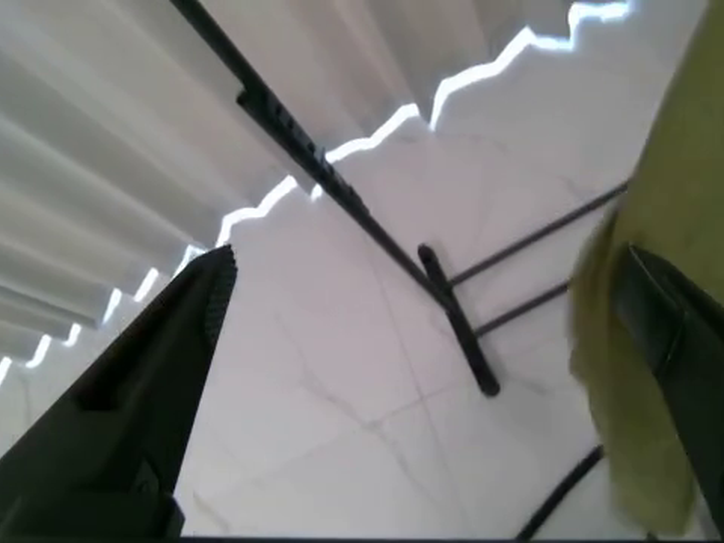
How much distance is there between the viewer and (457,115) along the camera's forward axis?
1.371 m

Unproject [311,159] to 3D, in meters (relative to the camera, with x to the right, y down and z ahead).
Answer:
(-0.065, -0.146, 0.646)

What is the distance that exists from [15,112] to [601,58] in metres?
1.394

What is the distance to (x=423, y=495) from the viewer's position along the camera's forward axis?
0.994 metres

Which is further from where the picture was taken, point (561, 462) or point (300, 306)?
point (300, 306)

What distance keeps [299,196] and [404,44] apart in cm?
52.7

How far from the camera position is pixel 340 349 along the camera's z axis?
1228 millimetres

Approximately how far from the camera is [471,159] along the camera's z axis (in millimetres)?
1293

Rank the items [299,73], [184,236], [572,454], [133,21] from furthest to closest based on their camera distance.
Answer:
1. [184,236]
2. [299,73]
3. [133,21]
4. [572,454]

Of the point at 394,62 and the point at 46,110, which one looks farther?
the point at 394,62

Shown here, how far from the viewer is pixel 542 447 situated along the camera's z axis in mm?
933

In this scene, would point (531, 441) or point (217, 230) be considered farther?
point (217, 230)

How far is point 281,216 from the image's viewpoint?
1510 millimetres

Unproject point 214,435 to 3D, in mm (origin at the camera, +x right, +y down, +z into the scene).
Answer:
(-378, 424, 1285)

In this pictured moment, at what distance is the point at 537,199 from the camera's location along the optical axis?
3.807ft

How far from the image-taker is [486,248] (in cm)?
116.7

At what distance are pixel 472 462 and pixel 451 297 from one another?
359 millimetres

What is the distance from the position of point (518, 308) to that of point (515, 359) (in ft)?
0.374

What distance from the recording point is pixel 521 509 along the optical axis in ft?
2.964

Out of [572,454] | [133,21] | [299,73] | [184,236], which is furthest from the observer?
[184,236]

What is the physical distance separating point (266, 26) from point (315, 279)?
24.95 inches

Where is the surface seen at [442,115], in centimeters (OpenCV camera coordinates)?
(23.2, -44.5, 139.6)

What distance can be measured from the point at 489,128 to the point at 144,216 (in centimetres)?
100.7
